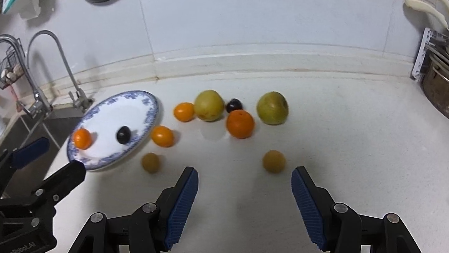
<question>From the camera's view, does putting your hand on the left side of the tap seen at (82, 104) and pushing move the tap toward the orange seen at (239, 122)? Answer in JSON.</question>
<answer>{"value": "yes"}</answer>
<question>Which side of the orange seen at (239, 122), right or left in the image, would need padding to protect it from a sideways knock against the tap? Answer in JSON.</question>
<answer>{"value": "left"}</answer>
